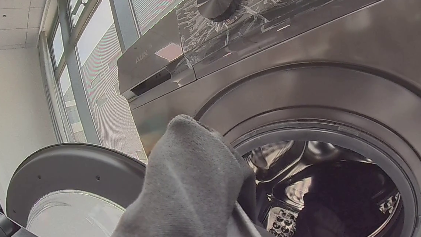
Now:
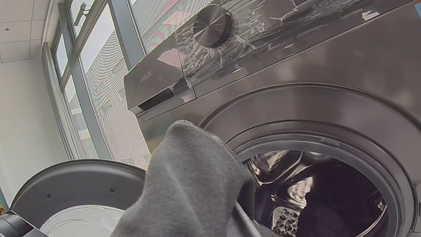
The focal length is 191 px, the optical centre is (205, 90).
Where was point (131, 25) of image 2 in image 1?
[130, 18]
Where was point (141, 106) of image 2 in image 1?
[134, 90]
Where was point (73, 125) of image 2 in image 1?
[66, 117]
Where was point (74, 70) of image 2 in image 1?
[70, 61]
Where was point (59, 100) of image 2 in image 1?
[53, 91]
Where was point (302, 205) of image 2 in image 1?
[300, 206]
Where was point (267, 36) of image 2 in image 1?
[281, 7]
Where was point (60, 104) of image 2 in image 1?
[54, 95]
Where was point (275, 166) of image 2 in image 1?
[273, 164]
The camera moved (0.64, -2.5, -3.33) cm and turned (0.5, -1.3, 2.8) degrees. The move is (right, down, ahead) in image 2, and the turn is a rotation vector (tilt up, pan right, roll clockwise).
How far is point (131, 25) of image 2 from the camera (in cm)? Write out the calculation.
Same point in image 1: (130, 18)
Lens distortion: too large to triangulate
Depth ~ 140.5 cm
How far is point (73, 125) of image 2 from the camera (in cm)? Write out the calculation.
Same point in image 1: (66, 117)
Lens distortion: too large to triangulate
Depth ~ 300.7 cm
